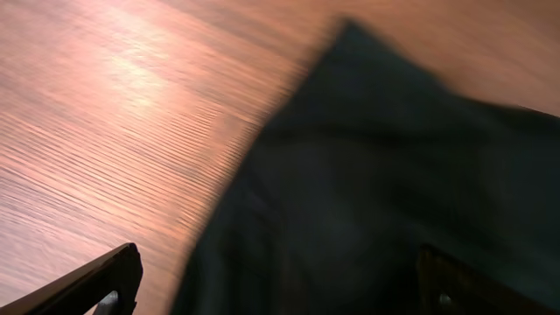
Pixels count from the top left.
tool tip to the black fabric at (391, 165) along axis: 104 mm
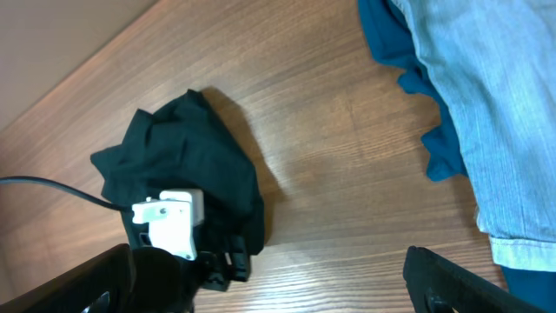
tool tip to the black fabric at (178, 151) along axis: 326 mm
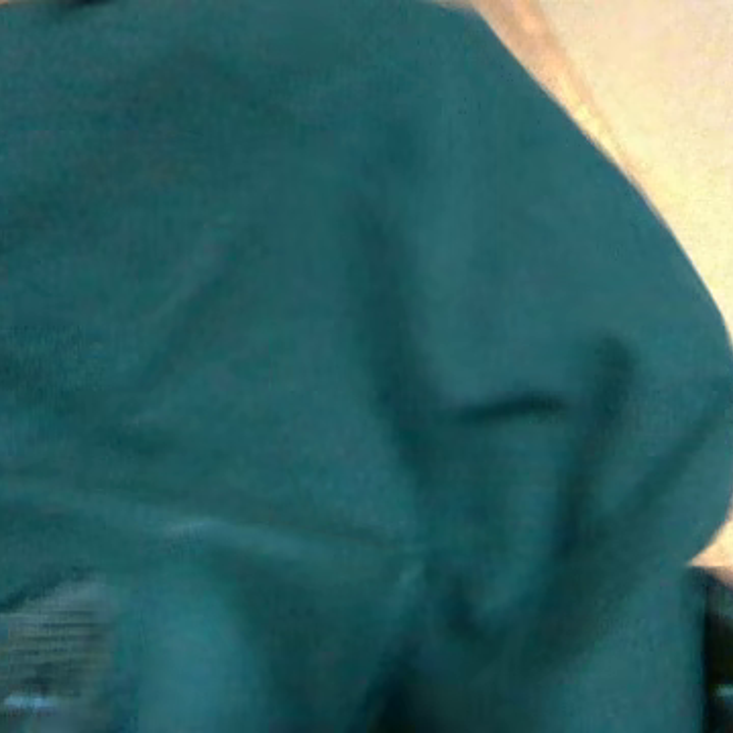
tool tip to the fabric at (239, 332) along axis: 147 mm
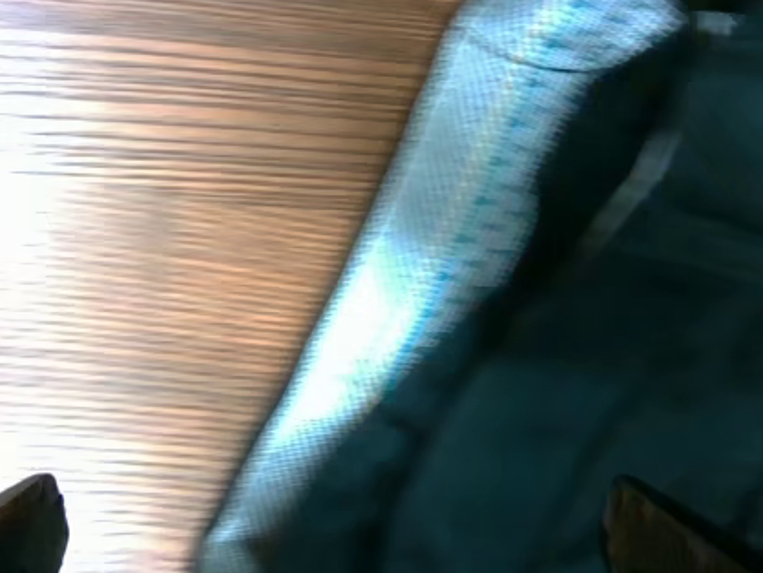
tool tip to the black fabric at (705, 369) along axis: 70 mm
